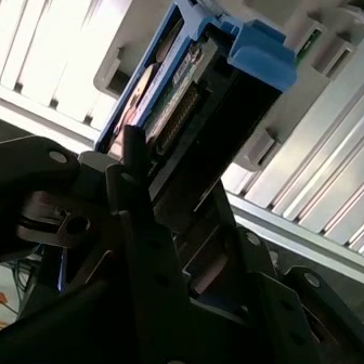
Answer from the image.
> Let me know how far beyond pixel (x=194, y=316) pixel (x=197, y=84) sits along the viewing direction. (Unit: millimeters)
51 mm
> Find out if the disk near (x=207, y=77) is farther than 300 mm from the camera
Nope
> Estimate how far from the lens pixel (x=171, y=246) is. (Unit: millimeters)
97 mm
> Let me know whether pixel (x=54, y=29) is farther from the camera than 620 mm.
Nope
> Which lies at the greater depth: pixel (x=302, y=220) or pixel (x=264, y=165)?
Pixel (x=302, y=220)
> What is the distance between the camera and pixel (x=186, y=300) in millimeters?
84 mm
